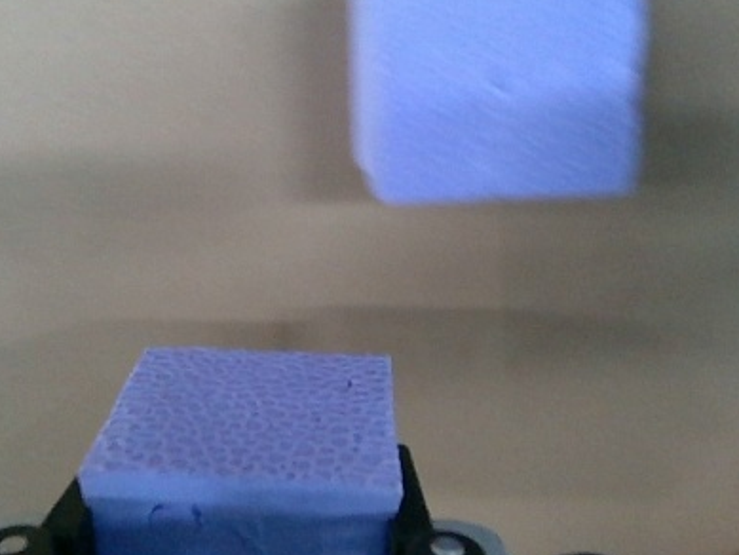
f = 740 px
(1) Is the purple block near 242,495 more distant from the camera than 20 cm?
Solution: Nope.
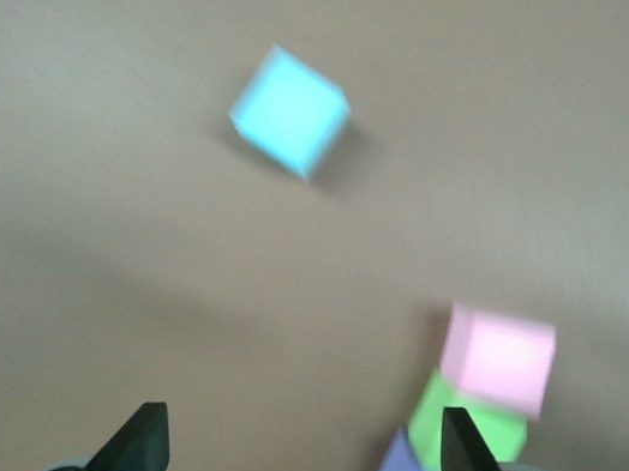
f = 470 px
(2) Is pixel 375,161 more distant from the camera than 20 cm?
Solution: Yep.
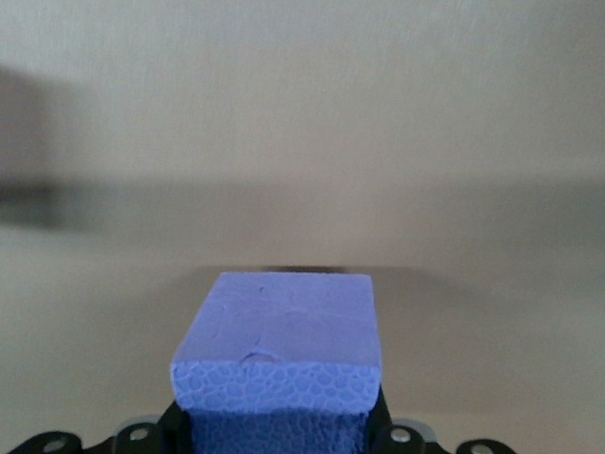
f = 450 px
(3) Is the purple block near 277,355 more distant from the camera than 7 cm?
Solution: Yep.
